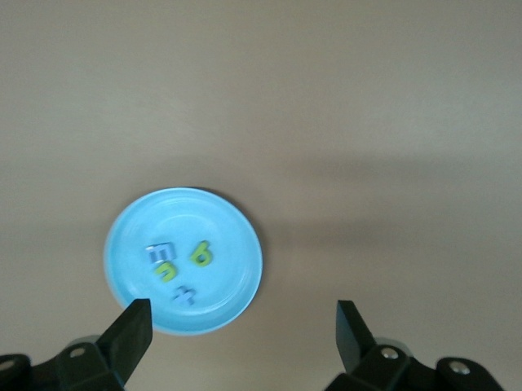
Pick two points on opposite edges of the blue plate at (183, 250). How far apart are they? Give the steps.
Real size ≈ 19.8 cm
Edge pixels: (120, 216), (248, 303)
Size in pixels = sqrt((248 - 120)^2 + (303 - 216)^2) = 155 px
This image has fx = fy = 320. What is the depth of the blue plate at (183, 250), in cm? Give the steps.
Depth = focal length * real size / size in pixels = 320 * 19.8 / 155 = 40.9 cm
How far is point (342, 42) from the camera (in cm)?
38.5
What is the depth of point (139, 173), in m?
0.407
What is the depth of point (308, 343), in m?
0.456
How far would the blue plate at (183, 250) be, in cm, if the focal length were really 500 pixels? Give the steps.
Depth = focal length * real size / size in pixels = 500 * 19.8 / 155 = 63.9 cm
